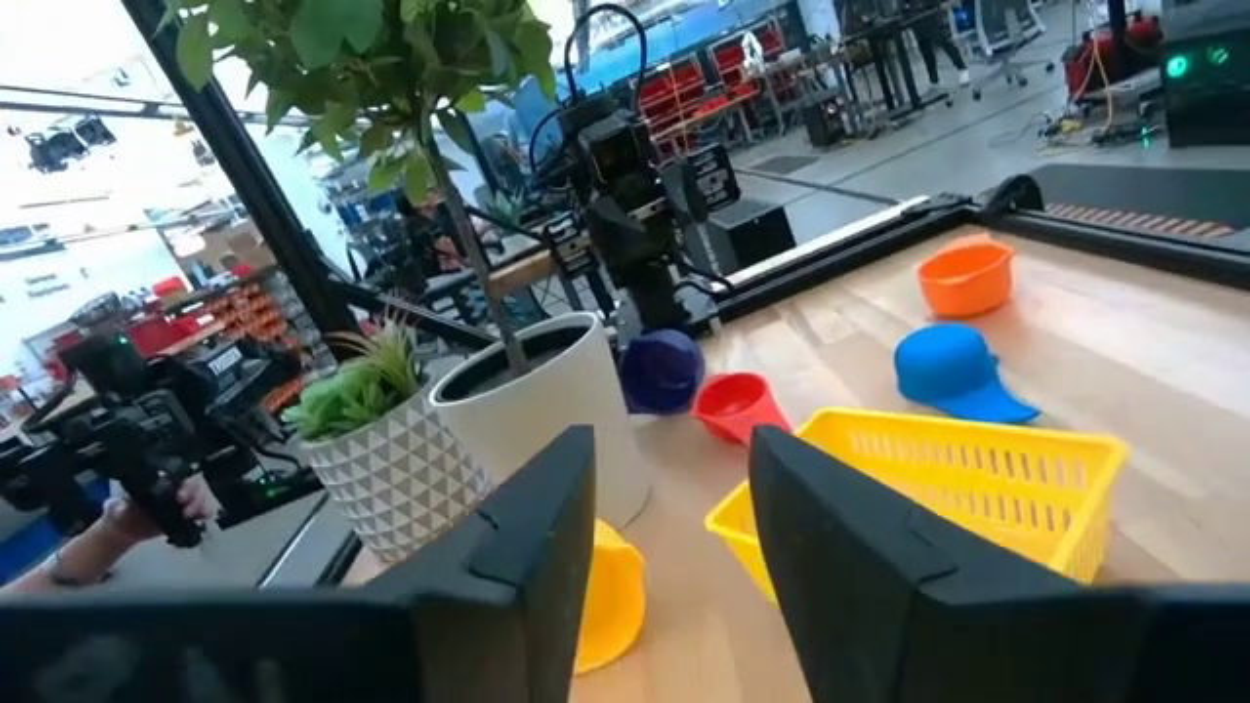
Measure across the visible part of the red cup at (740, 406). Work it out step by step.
Physical span ≈ 6.0 cm
Edges: (698, 419), (773, 396)
Span in the image = sqrt((773 - 698)^2 + (419 - 396)^2) = 78 px
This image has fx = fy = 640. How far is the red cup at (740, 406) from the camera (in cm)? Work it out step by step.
Depth = focal length * physical span / span in the image = 640 * 6.0 / 78 = 49.2 cm
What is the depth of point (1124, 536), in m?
0.286
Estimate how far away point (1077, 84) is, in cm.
398.4
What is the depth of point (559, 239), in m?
0.571
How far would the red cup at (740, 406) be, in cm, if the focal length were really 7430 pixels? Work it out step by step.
Depth = focal length * physical span / span in the image = 7430 * 6.0 / 78 = 571.5 cm
